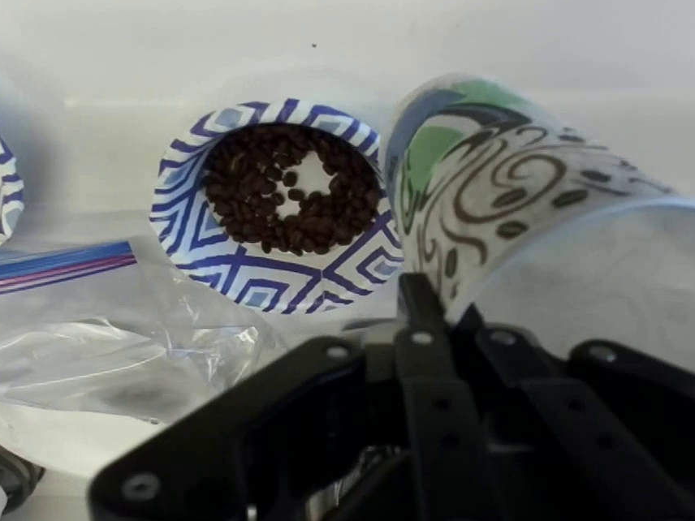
- Taking depth into account, what's the distance between the surface at 193,348 and the surface at 640,304? (Unit: inches)
- ~11.1in
- What's the range from the camera to the surface at 340,2? (Unit: inches)
- ~11.4in
- Determine whether the surface at 193,348 is located at a distance greater than 7in from the camera. Reply YES or NO.
- YES
- Quick check: how far is the surface at 138,34 from the surface at 340,2? (Unit: inches)
- ~4.1in
- How much larger is the depth of the surface at 326,282 than that of the surface at 112,496? (Unit: inches)
- ~11.8in
- How far does the camera sit from the surface at 640,304? (Unit: inches)
- ~7.2in
